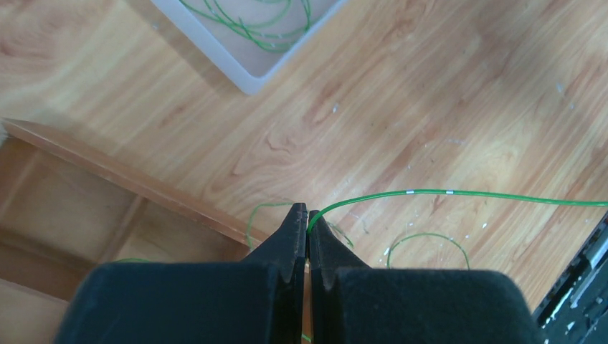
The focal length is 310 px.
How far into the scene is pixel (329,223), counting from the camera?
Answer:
around 0.295 meters
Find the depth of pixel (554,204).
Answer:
around 0.377 meters
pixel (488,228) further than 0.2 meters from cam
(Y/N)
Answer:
Y
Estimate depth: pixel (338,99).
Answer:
around 0.291 meters
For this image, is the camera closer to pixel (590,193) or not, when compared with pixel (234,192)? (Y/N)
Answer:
N
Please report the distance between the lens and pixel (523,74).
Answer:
around 0.352 meters
